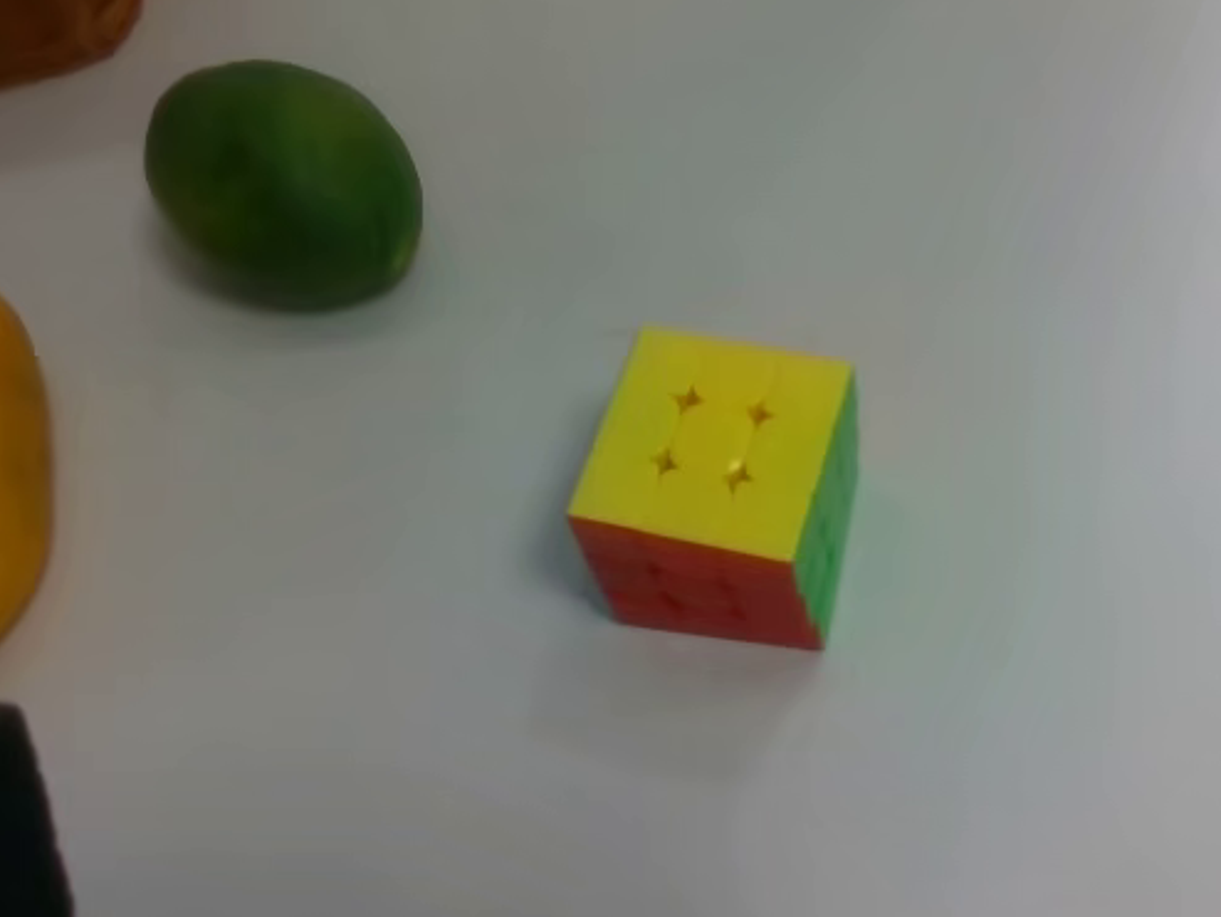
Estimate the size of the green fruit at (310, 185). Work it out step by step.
Physical span: about 7.0 cm
Endpoints: (149, 185), (418, 185)
Span in pixels = 418 - 149 = 269 px
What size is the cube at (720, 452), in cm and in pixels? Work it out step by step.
Physical span: about 7.1 cm
Endpoints: (688, 632), (740, 345)
Span in pixels = sqrt((740 - 688)^2 + (632 - 345)^2) = 292 px
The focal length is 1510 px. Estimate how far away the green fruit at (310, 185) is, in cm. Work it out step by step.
Distance from the camera = focal length * physical span / span in pixels = 1510 * 7.0 / 269 = 39.3 cm
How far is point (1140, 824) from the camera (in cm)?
34.2
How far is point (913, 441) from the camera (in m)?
0.40
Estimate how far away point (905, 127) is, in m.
0.45
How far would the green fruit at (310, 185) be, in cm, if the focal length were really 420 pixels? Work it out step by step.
Distance from the camera = focal length * physical span / span in pixels = 420 * 7.0 / 269 = 10.9 cm
